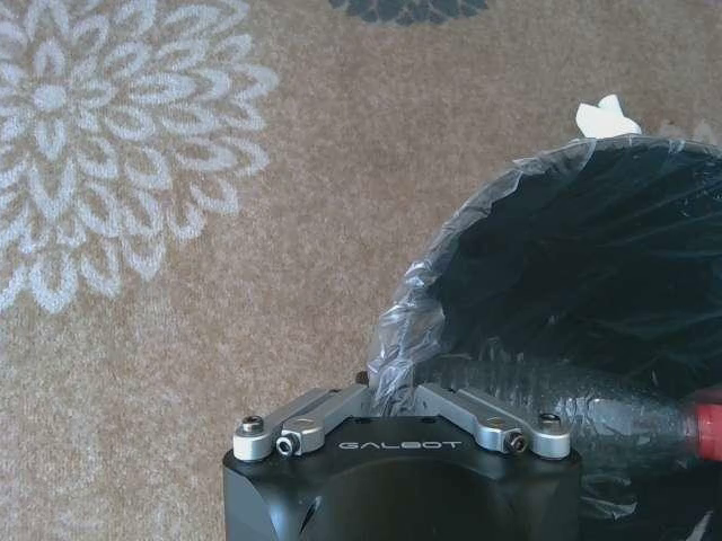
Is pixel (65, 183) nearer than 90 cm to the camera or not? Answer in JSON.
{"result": true}

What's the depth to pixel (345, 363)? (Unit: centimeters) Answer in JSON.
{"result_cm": 42.9}

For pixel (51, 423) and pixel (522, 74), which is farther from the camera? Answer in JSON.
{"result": "pixel (522, 74)"}

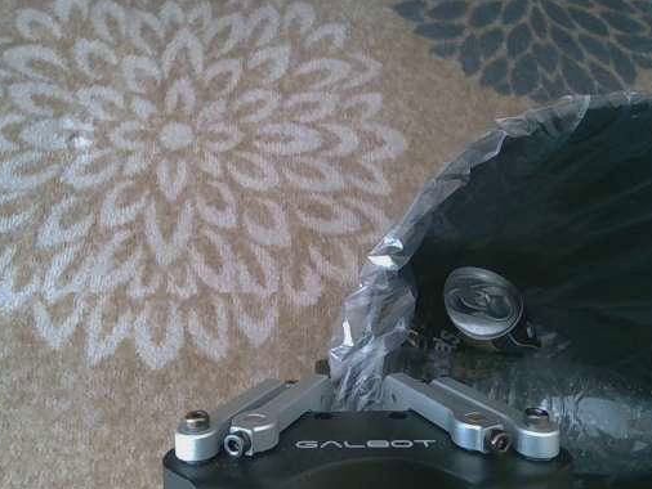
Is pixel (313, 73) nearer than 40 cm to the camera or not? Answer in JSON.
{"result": false}

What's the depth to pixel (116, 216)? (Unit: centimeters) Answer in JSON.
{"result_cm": 46.2}

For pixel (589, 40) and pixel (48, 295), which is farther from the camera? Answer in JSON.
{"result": "pixel (589, 40)"}

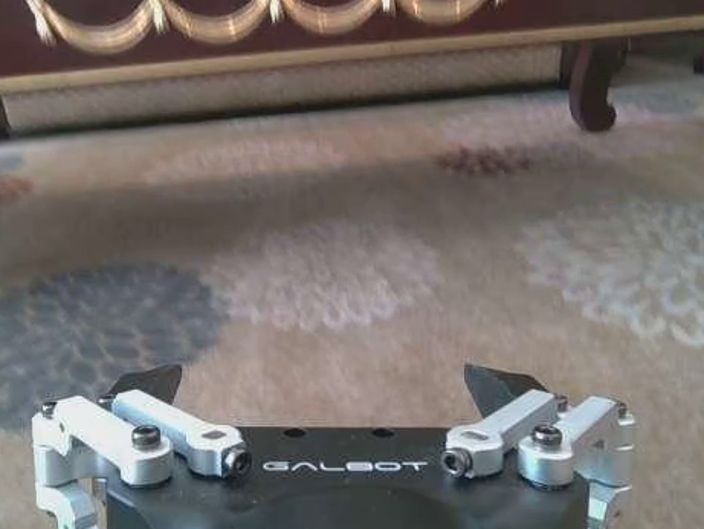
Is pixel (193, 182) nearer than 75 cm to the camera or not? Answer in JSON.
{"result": false}

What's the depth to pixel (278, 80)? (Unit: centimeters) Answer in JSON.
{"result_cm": 170.4}

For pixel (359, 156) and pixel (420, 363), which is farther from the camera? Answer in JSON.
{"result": "pixel (359, 156)"}

